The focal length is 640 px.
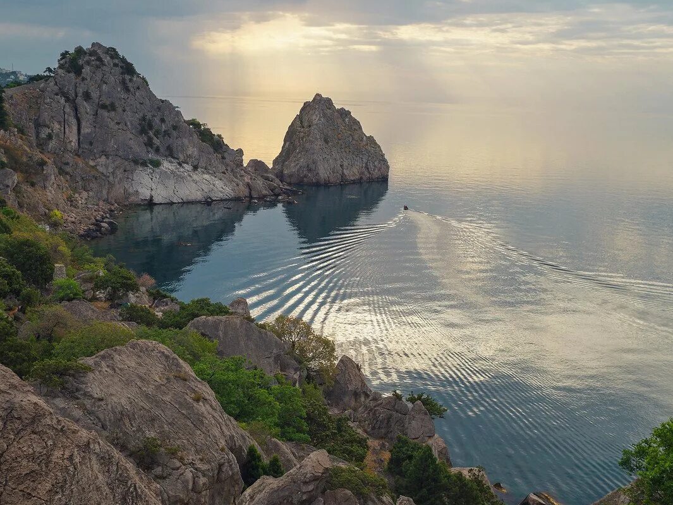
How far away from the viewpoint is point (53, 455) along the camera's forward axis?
42.2 ft

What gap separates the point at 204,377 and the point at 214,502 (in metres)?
12.6

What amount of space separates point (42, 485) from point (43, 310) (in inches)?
1157

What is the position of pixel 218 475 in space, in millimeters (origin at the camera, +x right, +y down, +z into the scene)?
(-3567, 6741, 18934)

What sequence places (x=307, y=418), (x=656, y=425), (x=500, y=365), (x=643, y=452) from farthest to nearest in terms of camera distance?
(x=500, y=365), (x=656, y=425), (x=307, y=418), (x=643, y=452)

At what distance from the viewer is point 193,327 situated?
45736 millimetres

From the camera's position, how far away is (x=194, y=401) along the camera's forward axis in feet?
67.2

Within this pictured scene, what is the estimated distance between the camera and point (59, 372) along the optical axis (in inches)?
709

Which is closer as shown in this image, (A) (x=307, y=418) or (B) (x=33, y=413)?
(B) (x=33, y=413)

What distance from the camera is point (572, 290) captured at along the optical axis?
249ft

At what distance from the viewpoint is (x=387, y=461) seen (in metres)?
39.1

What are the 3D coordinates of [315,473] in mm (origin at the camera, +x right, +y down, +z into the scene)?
(-633, 6663, 19076)

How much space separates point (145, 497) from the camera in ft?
47.8

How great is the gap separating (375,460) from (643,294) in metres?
45.1

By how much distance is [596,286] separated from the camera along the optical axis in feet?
250

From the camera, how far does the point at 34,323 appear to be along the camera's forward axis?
36131 mm

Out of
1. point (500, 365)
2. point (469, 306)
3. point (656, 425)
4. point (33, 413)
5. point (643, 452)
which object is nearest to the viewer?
point (33, 413)

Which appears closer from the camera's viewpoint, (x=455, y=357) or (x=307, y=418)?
(x=307, y=418)

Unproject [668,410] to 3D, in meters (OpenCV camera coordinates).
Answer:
(25.09, 12.02, 49.47)

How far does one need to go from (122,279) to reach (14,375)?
4842 centimetres

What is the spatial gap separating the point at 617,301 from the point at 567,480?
112 ft

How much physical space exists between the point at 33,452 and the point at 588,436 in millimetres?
42981

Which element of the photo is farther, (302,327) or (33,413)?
(302,327)
